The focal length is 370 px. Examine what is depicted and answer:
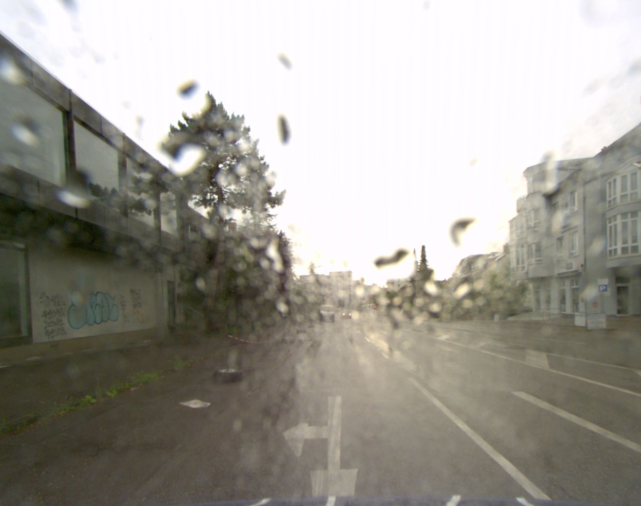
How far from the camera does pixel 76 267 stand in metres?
12.2

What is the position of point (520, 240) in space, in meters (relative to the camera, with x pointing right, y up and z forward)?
(17.51, 1.01, 32.05)

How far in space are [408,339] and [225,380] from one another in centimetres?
1228

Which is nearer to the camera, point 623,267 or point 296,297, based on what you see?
point 623,267

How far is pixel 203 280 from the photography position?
21.8m

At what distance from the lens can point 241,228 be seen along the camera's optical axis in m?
30.3

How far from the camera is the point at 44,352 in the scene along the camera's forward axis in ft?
34.3

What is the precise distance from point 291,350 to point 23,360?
27.4 feet

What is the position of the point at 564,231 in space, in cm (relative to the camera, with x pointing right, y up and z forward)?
(1800, 148, 2699)

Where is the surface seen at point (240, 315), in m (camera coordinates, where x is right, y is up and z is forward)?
(-5.27, -4.23, 24.34)

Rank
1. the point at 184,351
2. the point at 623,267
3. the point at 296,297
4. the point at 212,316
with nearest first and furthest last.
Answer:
the point at 184,351 < the point at 212,316 < the point at 623,267 < the point at 296,297

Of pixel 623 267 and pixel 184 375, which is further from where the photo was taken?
pixel 623 267

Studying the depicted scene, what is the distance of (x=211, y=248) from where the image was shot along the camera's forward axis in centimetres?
2072

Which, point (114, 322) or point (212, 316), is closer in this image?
point (114, 322)

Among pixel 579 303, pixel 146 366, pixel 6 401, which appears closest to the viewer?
pixel 6 401

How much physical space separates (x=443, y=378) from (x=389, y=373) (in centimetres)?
142

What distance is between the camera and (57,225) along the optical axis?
9.96 m

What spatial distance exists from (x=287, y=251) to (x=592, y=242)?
68.7 feet

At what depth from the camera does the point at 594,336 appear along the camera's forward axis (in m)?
15.4

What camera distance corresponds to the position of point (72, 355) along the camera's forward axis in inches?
451

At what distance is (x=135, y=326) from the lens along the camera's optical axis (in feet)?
49.9

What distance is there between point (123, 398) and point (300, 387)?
3.39 m

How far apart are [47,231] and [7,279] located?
343 centimetres
